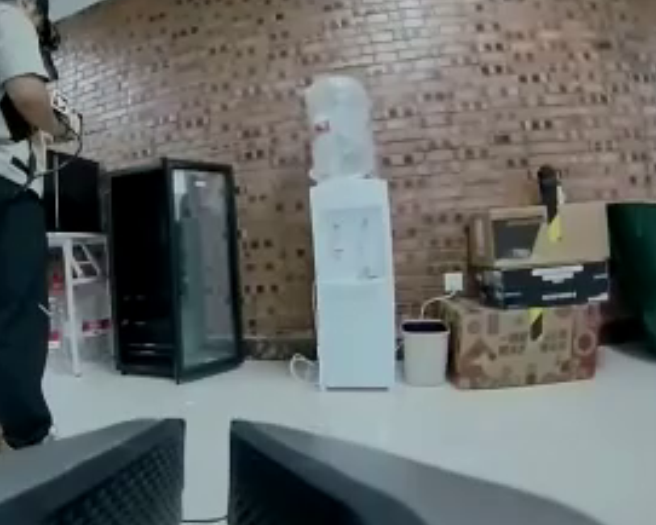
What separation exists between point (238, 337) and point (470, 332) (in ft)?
3.585

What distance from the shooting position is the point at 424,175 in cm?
186.0

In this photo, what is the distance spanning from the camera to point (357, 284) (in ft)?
4.870

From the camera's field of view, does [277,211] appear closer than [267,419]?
No

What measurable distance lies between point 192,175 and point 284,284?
2.428 ft

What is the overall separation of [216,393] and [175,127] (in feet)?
4.943

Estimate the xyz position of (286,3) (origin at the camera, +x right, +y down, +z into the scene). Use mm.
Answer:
(-150, -1468, 1824)

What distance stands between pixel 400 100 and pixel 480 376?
1.332 meters

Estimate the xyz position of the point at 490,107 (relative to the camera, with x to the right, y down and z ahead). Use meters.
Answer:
(0.856, -0.761, 1.820)

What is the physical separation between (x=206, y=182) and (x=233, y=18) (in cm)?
105.5

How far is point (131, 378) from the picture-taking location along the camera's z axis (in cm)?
156.9

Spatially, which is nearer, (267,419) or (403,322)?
(267,419)

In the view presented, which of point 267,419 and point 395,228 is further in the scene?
point 395,228

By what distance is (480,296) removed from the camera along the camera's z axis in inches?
71.54

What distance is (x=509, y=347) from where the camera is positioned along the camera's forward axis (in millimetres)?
1469

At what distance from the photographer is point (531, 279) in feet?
4.854

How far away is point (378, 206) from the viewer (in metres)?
1.465

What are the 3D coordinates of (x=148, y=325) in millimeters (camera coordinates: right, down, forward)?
(-849, 319, 1607)

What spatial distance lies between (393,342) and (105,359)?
60.57 inches

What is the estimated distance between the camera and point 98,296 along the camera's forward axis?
69.09 inches

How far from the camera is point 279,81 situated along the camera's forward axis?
6.125 ft
